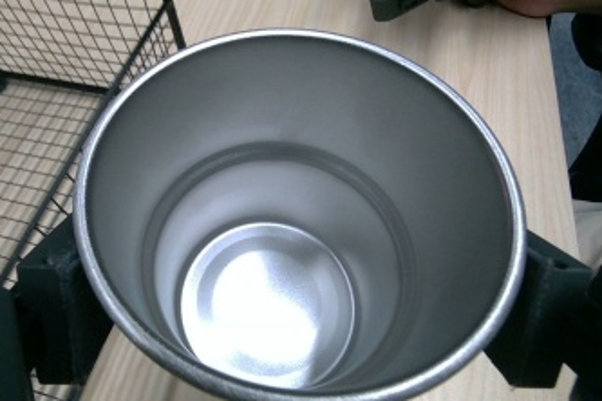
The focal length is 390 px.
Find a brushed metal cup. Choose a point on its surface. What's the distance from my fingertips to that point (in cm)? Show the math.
Where the fingertips would meet: at (277, 210), depth ~ 11.4 cm
Brushed metal cup: at (255, 277), depth ~ 11.2 cm
Ahead = object depth - fingertip depth = 11.2 - 11.4 = -0.2 cm
Right of the fingertips ~ -0.6 cm
Down from the fingertips ~ 1.9 cm
Distance = sqrt(ahead**2 + right**2 + down**2) = sqrt((-0.2)**2 + (-0.6)**2 + 1.9**2) = 2.0 cm
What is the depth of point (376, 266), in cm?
9.8
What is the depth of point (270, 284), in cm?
11.0
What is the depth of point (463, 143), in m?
0.072
